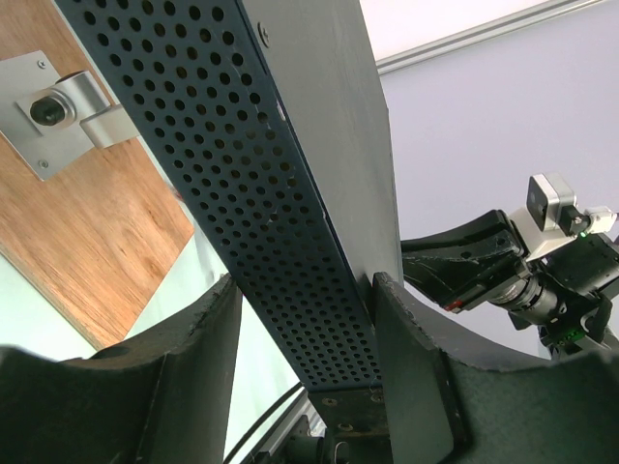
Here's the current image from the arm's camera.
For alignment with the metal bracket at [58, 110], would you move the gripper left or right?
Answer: Pretty sure it's left.
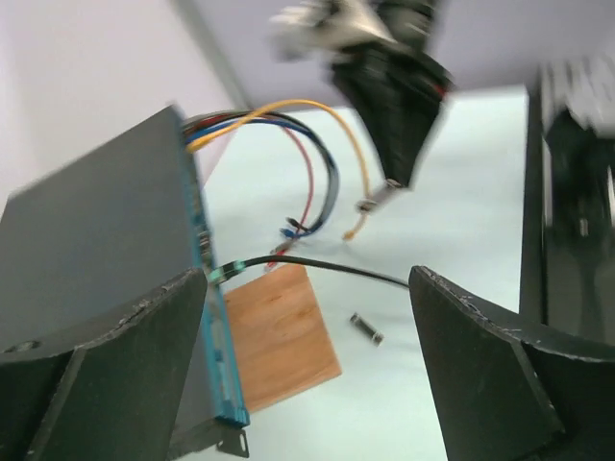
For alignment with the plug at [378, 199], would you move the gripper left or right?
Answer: Pretty sure it's right.
